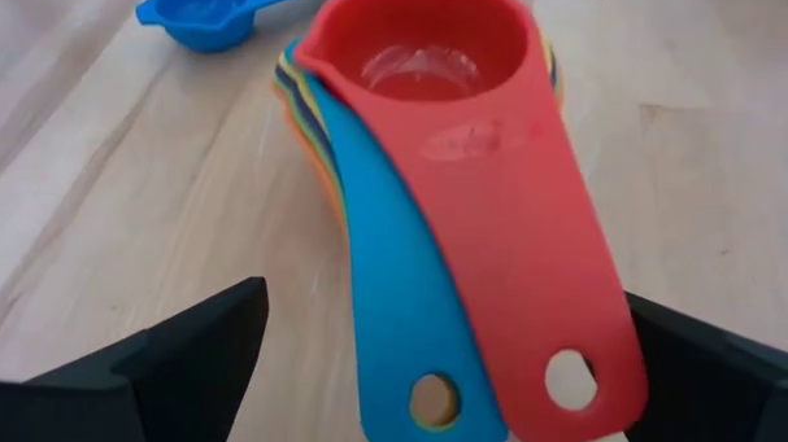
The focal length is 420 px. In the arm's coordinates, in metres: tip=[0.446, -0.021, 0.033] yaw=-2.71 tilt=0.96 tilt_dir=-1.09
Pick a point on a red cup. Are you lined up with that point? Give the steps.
Red cup: pixel (422, 52)
Spot straight below the gripper: (414, 294)
Offset right in the image ≈ 0.006 m
Offset up in the image ≈ 0.071 m
Image right, in the arm's axes = (cos(yaw), sin(yaw)) = (cos(-2.71), sin(-2.71)) = (-0.908, -0.418)
Image up, in the arm's axes = (-sin(yaw), cos(yaw)) = (0.418, -0.908)
Move = offset right * image right + offset up * image up = 0.006 * (-0.908, -0.418) + 0.071 * (0.418, -0.908) = (0.024, -0.067) m
New position = tip + move = (0.446, -0.021) + (0.024, -0.067) = (0.470, -0.088) m
Distance to move = sqrt(0.024^2 + (-0.067)^2) = 0.071 m
Lined up (within 0.02 m)? 0.071 >= 0.02, so no
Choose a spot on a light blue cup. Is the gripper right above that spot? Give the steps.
Light blue cup: pixel (204, 13)
Spot straight below the gripper: (414, 294)
Offset right in the image ≈ -0.101 m
Offset up in the image ≈ 0.168 m
Image right, in the arm's axes = (cos(yaw), sin(yaw)) = (cos(-2.71), sin(-2.71)) = (-0.908, -0.418)
Image up, in the arm's axes = (-sin(yaw), cos(yaw)) = (0.418, -0.908)
Move = offset right * image right + offset up * image up = -0.101 * (-0.908, -0.418) + 0.168 * (0.418, -0.908) = (0.162, -0.110) m
New position = tip + move = (0.446, -0.021) + (0.162, -0.110) = (0.608, -0.131) m
Distance to move = sqrt(0.162^2 + (-0.110)^2) = 0.196 m
Lined up (within 0.02 m)? 0.196 >= 0.02, so no
